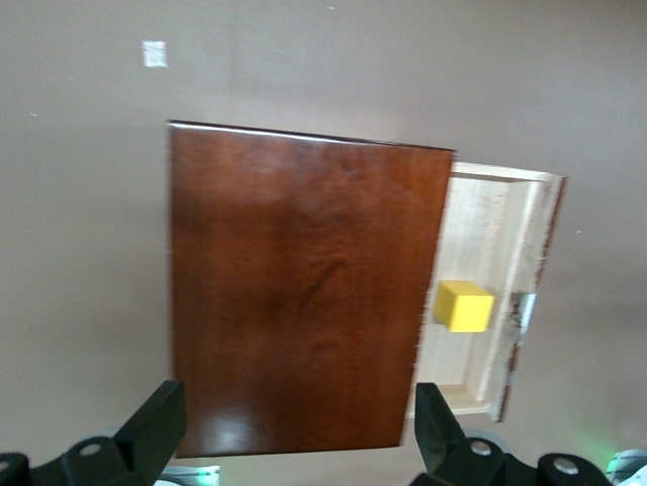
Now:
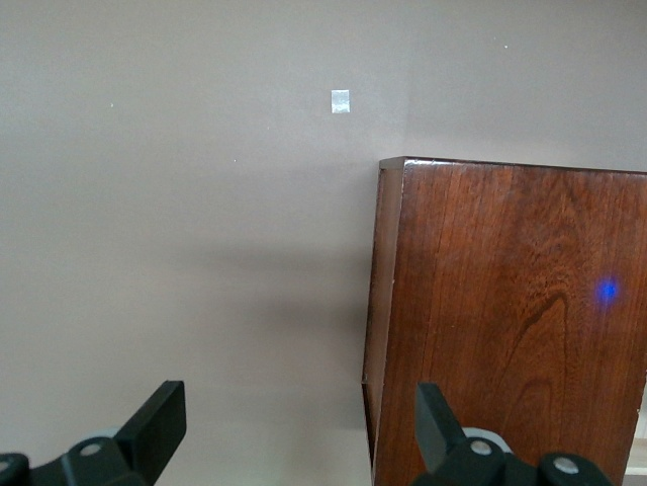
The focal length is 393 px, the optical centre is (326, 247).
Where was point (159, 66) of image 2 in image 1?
out of view
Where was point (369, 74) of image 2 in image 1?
[186, 26]
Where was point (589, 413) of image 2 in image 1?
[375, 370]
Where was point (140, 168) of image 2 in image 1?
out of view
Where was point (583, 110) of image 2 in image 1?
[408, 80]
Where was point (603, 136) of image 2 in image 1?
[426, 106]
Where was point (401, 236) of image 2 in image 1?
[172, 205]
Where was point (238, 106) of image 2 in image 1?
[30, 51]
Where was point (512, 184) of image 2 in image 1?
[284, 153]
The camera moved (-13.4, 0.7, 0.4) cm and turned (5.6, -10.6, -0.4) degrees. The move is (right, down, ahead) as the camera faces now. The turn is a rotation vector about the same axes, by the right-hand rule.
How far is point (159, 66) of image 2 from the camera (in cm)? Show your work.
Same point in image 1: out of view, so can't triangulate
Estimated depth ≈ 52.2 cm
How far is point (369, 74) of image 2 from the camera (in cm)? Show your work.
Same point in image 1: (186, 26)
Lens distortion: small
Without the rotation = (186, 26) rotated by (-5.6, 10.6, 0.4) degrees = (269, 82)
Shift in x = 269 − 369 = -100 px
Pixels from centre = 269 − 326 = -57 px
Depth = (focal length × move right − pixels from centre × move ahead) / shift = (393 × (-13.4) − (-57) × 0.4) / (-100) = (-5266.2 − (-22.8)) / (-100) = -5243.4 / (-100) = 52.4 cm
